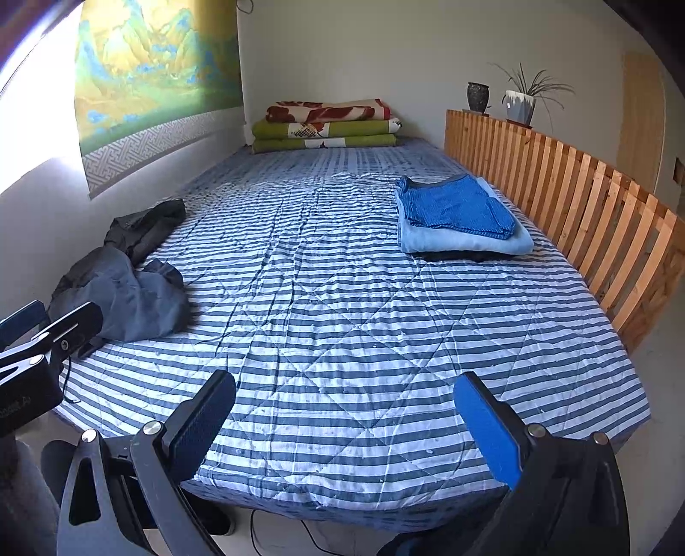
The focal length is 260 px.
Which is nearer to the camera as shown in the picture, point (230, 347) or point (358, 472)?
point (358, 472)

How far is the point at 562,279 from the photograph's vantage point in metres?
0.423

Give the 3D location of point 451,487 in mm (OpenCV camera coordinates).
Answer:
(108, 193, 197)

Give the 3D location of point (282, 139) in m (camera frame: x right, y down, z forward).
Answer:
(-0.381, -0.956, 1.384)

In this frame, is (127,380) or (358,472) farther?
(127,380)

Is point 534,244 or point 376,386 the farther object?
point 534,244

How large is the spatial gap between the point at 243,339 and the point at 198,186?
3.390ft

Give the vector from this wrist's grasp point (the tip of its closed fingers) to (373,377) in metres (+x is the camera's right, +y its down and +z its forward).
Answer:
(0.035, 0.063, 0.182)

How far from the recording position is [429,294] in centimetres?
41.3

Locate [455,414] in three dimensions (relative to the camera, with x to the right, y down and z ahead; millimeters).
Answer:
(128, 137, 263)

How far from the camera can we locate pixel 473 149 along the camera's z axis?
3.309 feet

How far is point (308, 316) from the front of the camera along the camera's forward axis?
0.393 metres

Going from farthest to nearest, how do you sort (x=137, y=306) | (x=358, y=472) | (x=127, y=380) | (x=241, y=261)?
(x=241, y=261) > (x=137, y=306) > (x=127, y=380) > (x=358, y=472)

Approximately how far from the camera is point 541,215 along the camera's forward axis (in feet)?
1.976

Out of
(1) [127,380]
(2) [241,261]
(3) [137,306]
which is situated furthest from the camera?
(2) [241,261]

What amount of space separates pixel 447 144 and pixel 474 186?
1.092 metres

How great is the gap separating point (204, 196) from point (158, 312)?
0.668 m

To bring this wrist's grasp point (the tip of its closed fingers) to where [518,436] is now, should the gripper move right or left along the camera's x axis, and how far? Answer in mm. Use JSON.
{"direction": "right", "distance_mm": 54}

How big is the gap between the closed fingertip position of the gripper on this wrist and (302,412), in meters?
0.187

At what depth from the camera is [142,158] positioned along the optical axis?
2.350 feet

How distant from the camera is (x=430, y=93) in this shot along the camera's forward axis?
1.472m

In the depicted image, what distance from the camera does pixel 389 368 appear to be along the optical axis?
32.0 cm

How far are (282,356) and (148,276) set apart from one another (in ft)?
1.111

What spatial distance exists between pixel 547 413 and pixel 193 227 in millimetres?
883

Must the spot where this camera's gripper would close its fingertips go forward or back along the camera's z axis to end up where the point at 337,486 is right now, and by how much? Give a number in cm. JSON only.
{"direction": "forward", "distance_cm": 8.0}

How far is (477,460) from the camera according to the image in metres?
0.214

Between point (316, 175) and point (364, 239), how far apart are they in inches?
20.73
